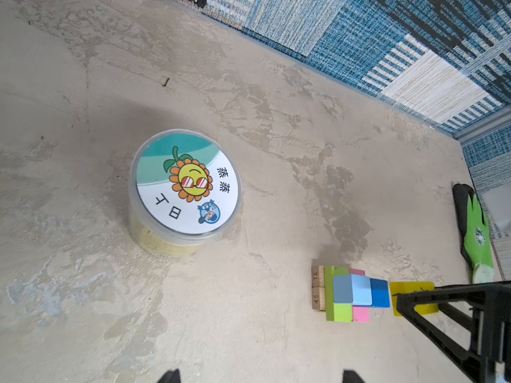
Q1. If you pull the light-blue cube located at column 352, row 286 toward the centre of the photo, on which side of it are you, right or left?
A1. Left.

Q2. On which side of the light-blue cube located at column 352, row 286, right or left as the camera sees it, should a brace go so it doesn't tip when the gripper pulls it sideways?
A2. Left.

